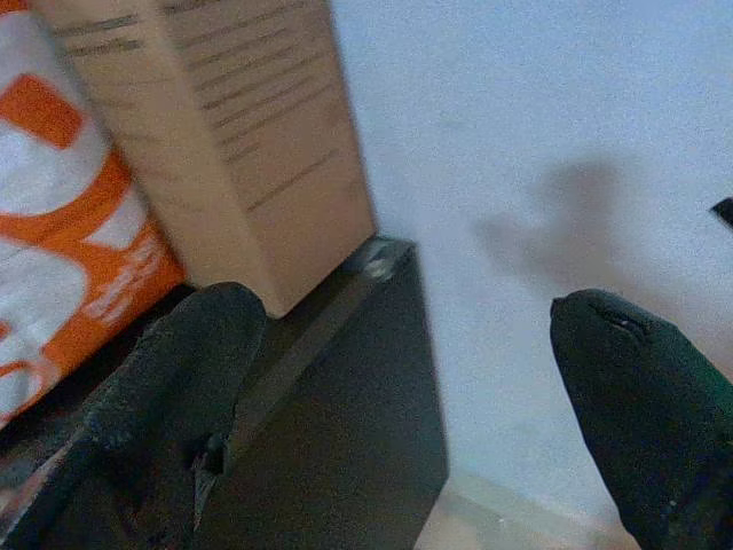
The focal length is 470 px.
Query: How far apart, point to point, are the surface at column 332, row 28 and the surface at column 273, row 384?
Result: 33.5 cm
Query: What's the range from the camera to the surface at column 354, row 47?
Result: 44.1 cm
Query: quick check: the surface at column 577, row 73 or the surface at column 46, row 369 closer to cam?
Result: The surface at column 577, row 73
Query: Is the surface at column 549, row 78 nearer to the camera than the surface at column 332, row 28, or the other way round?
Result: The surface at column 549, row 78
Query: Farther one, the surface at column 273, row 384 or the surface at column 141, row 531?
Result: The surface at column 273, row 384
